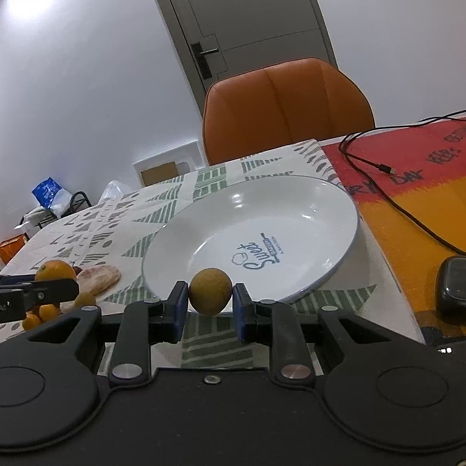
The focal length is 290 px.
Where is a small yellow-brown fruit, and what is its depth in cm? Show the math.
Location: (210, 291)
Edges: (198, 312), (221, 270)
Span in the image = sqrt((221 - 198)^2 + (312 - 270)^2) = 48 px
Physical span ≈ 2.4 cm
Distance = focal length * physical span / span in the image = 290 * 2.4 / 48 = 14.5 cm
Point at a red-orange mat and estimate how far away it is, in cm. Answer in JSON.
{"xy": [435, 181], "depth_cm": 27.9}
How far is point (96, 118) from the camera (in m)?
1.700
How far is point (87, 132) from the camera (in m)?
1.749
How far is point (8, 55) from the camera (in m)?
1.445
